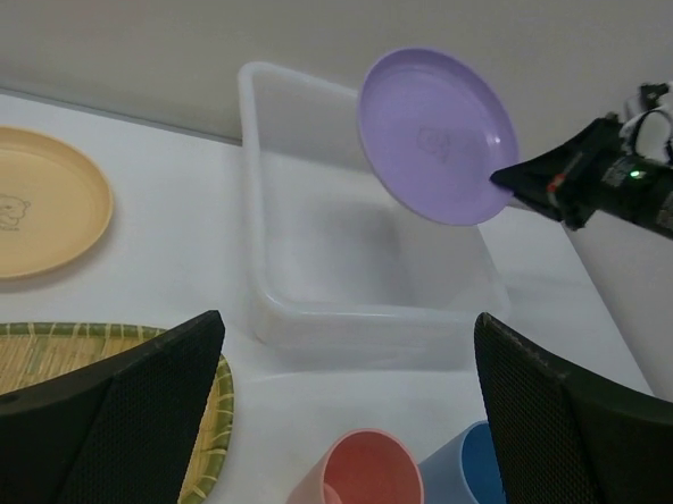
Relative to the gripper, which way, left or right in the camera view, is the blue cup at 460,475's sideways misalignment? right
Sweeping your eyes across from the left edge, would the round tray at 49,350 be seen before or after the midpoint? before
